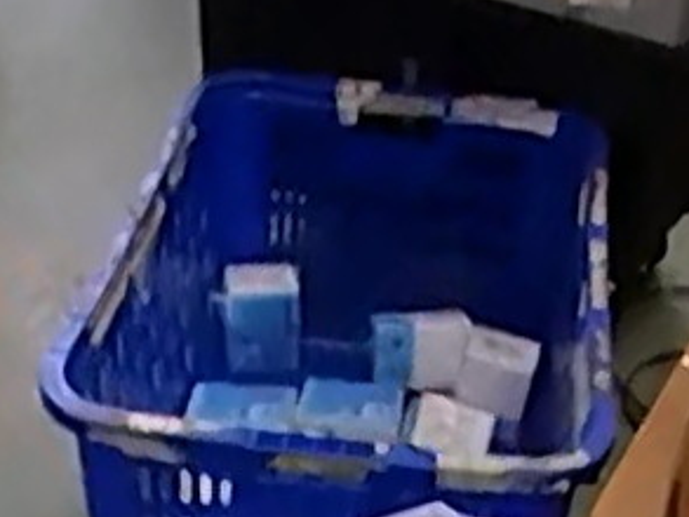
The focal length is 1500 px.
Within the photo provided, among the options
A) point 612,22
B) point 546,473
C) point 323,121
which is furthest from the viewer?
point 323,121

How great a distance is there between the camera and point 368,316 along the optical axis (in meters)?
1.875

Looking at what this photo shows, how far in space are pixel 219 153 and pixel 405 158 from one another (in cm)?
23.5

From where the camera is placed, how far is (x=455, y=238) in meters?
1.836

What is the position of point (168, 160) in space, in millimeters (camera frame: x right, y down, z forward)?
(-187, -103, 1617)

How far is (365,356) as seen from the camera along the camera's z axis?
1.876 metres

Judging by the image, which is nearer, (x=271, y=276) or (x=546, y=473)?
(x=546, y=473)

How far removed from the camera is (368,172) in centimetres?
187.4

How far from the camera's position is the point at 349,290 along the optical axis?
1886 mm

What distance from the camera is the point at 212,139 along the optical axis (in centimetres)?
189.6

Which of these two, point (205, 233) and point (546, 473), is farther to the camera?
point (205, 233)

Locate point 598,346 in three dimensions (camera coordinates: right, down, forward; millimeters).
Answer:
(233, 81, 1367)

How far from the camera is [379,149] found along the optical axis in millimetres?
1848

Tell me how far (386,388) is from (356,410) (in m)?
0.091

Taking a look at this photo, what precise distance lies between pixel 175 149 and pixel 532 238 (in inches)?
17.20

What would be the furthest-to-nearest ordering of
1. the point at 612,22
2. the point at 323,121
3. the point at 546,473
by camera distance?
the point at 323,121
the point at 612,22
the point at 546,473

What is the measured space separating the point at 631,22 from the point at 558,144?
175mm

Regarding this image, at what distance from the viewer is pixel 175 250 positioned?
1.836m

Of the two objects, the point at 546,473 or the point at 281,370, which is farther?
the point at 281,370

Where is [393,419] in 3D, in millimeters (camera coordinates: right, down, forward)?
(57, 186, 1729)

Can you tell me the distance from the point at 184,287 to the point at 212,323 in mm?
55

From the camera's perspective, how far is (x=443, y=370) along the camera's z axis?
181.5cm

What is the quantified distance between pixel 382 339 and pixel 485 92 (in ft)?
1.076
